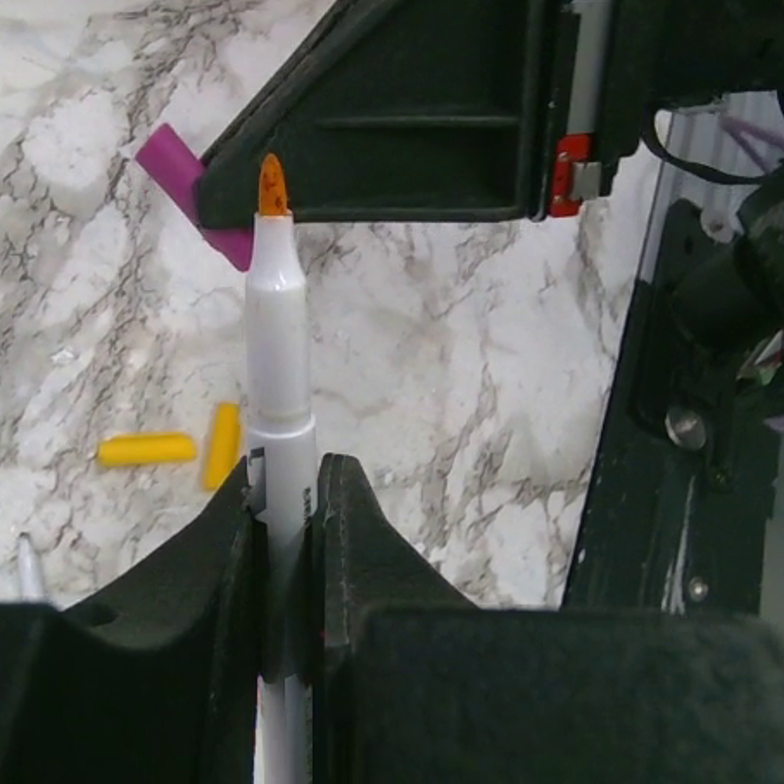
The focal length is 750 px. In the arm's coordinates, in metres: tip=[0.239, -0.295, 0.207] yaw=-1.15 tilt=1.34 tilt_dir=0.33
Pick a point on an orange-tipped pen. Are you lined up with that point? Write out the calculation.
Orange-tipped pen: at (273, 201)
Where the gripper would land if lowered straight down: (148, 612)
Offset right in the picture ≈ -0.024 m (measured parallel to the ground, though from here the point appears right of the landing spot)
Offset up in the picture ≈ 0.015 m
Picture right, in the arm's axes = (cos(yaw), sin(yaw)) = (cos(-1.15), sin(-1.15)) = (0.408, -0.913)
Picture up, in the arm's axes = (-sin(yaw), cos(yaw)) = (0.913, 0.408)
Move = offset right × picture right + offset up × picture up = -0.024 × (0.408, -0.913) + 0.015 × (0.913, 0.408) = (0.004, 0.028) m
Target = tip + move = (0.239, -0.295) + (0.004, 0.028) = (0.243, -0.267) m
Distance to move = √(0.004² + 0.028²) = 0.028 m
Lined up (within 0.02 m)? 0.028 ≥ 0.02, so no
